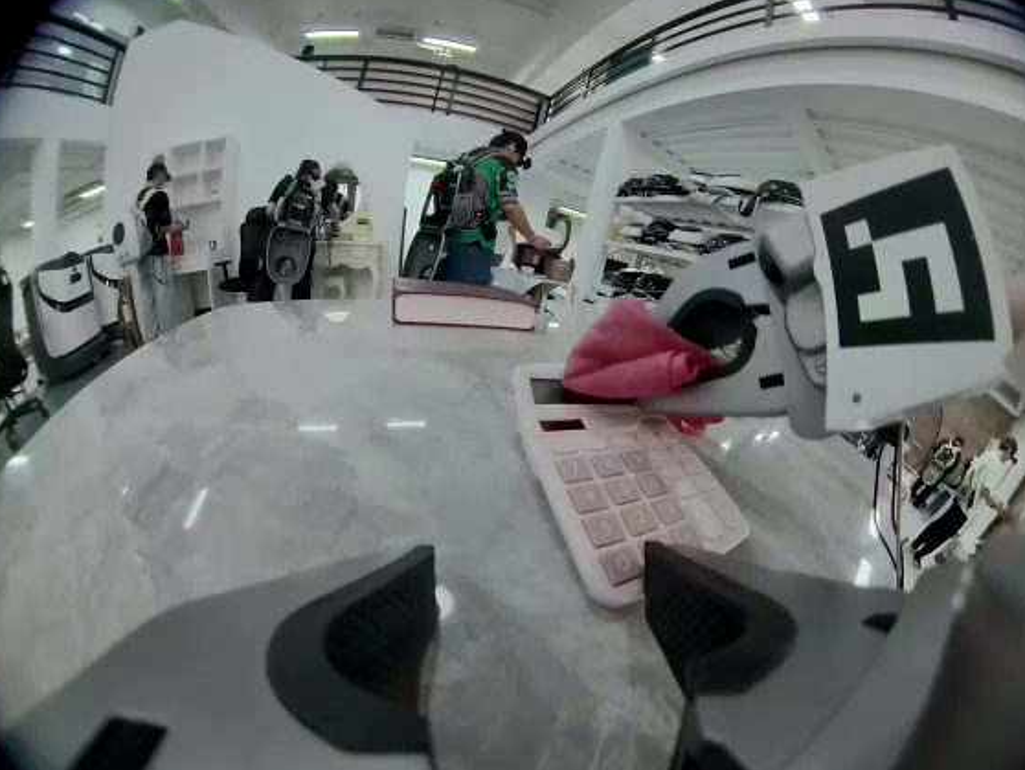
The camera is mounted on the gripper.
Am I right that the cloth located at [636, 357] is wider than 48 millimetres?
Answer:
Yes
ok so the calculator located at [636, 489] and the closed book located at [469, 304], which one is further away from the camera in this shot
Answer:
The closed book
